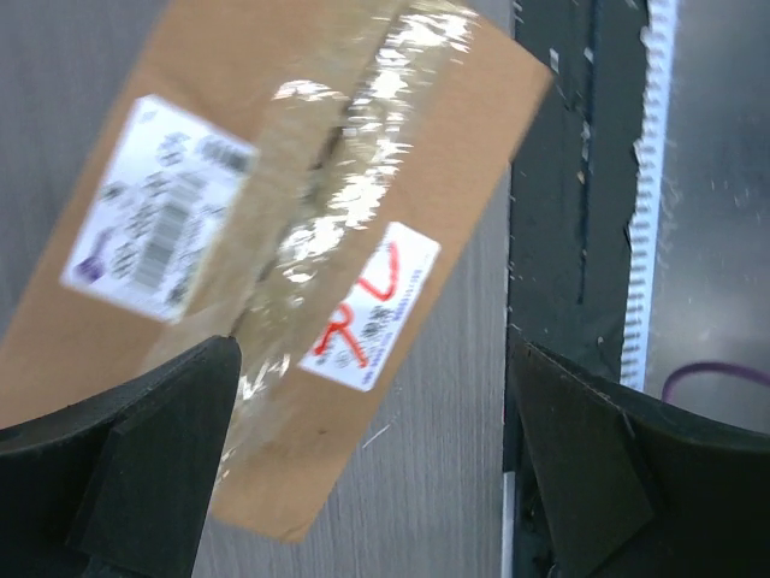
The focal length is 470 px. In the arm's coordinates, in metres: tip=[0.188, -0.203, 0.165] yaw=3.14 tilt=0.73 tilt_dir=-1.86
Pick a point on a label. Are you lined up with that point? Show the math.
Label: at (157, 229)
Where the gripper would land, going straight down: (341, 309)
Offset right in the image ≈ -0.072 m
Offset up in the image ≈ 0.036 m
Image right, in the arm's axes = (cos(yaw), sin(yaw)) = (cos(3.14), sin(3.14)) = (-1.000, 0.002)
Image up, in the arm's axes = (-sin(yaw), cos(yaw)) = (-0.002, -1.000)
Move = offset right × image right + offset up × image up = -0.072 × (-1.000, 0.002) + 0.036 × (-0.002, -1.000) = (0.072, -0.036) m
New position = tip + move = (0.188, -0.203) + (0.072, -0.036) = (0.260, -0.239) m
Distance to move = √(0.072² + (-0.036)²) = 0.080 m
Lined up (within 0.02 m)? 0.080 ≥ 0.02, so no
